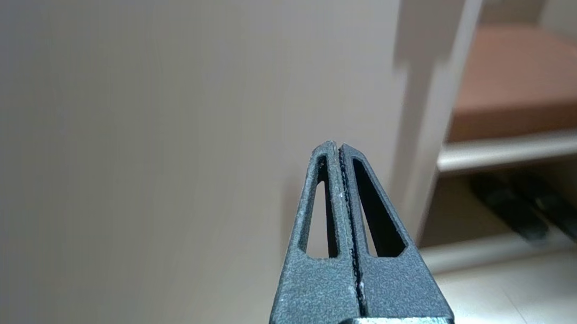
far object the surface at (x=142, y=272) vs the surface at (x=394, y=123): The surface at (x=142, y=272)
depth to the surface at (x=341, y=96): 42.8 centimeters
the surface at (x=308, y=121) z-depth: 44.2 centimeters
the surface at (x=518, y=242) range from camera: 94.3 centimeters
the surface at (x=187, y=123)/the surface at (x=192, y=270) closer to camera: The surface at (x=187, y=123)
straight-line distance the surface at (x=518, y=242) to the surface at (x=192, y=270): 88.7 centimeters
